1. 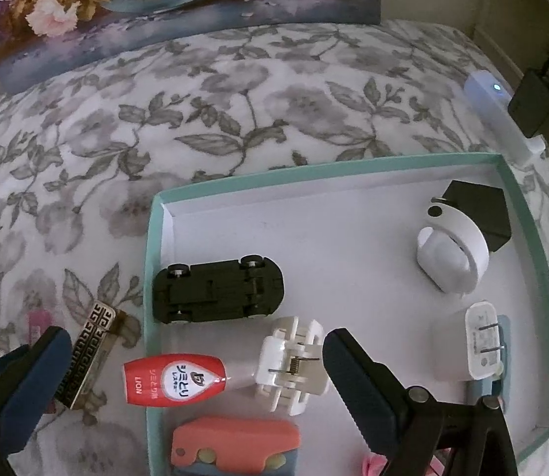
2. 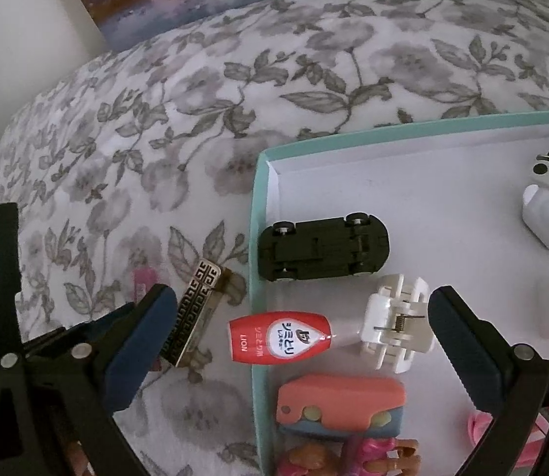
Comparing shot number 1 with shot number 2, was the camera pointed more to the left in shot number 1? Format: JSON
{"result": "no"}
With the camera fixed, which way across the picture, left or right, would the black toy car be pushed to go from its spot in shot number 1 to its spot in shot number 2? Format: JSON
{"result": "right"}
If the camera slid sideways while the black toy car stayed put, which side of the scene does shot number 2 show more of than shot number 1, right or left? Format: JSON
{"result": "left"}
